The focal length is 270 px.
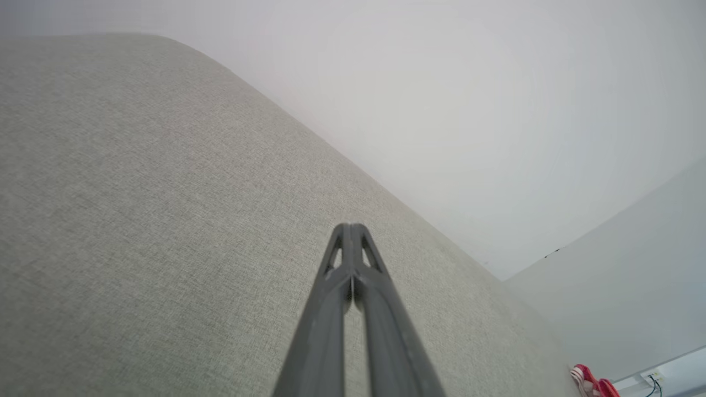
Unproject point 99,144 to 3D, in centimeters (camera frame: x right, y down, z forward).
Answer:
(-19.6, -3.4, 20.7)

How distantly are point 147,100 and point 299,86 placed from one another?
36.6 cm

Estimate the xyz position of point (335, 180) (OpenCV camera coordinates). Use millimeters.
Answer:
(-22, -10, 386)

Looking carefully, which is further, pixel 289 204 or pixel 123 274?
pixel 289 204

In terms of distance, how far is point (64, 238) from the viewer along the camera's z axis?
0.503 feet

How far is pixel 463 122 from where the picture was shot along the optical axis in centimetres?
61.3

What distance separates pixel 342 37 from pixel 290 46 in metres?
0.108

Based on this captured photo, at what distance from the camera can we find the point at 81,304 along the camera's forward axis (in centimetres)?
14.1

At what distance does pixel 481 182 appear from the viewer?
68.9cm

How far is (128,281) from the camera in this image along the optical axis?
0.160 meters

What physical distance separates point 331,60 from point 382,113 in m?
0.158

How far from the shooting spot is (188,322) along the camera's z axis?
0.544 ft

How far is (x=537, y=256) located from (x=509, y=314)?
44.3 cm

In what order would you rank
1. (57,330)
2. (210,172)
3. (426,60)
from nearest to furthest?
1. (57,330)
2. (210,172)
3. (426,60)

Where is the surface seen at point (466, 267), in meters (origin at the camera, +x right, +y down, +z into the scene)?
(0.204, 0.141, 0.480)

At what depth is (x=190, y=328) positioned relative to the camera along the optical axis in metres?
0.165

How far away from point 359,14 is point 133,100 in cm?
43.1

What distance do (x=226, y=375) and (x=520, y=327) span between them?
0.470 meters

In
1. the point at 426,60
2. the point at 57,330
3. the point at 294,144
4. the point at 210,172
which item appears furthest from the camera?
the point at 426,60

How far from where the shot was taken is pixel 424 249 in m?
0.406

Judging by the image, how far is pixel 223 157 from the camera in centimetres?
27.7

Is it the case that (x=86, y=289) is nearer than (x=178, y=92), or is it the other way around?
(x=86, y=289)

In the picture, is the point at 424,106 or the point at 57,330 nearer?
the point at 57,330
